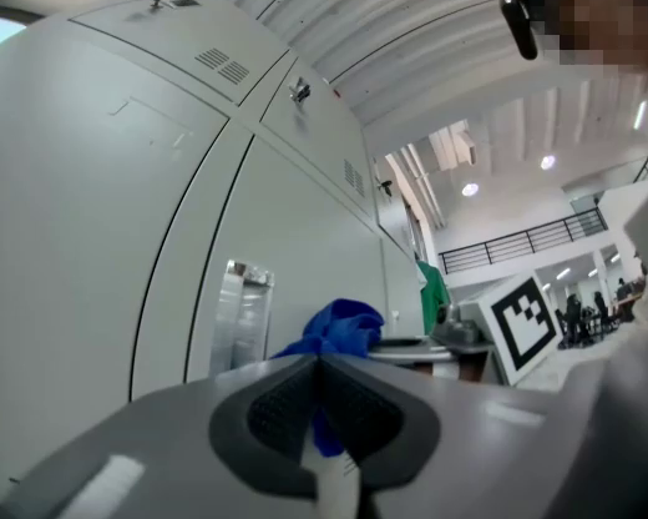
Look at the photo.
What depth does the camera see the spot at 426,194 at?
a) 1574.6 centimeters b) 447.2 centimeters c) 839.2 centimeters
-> b
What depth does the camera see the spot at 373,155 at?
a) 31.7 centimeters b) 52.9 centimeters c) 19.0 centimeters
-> b
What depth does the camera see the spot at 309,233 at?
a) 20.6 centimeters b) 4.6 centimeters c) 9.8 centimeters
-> a
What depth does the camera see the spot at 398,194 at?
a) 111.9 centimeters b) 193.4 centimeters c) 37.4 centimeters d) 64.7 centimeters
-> d
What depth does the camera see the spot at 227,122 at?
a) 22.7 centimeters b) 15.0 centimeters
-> b
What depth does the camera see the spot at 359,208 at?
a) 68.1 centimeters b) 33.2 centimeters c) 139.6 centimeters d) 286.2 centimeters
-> b
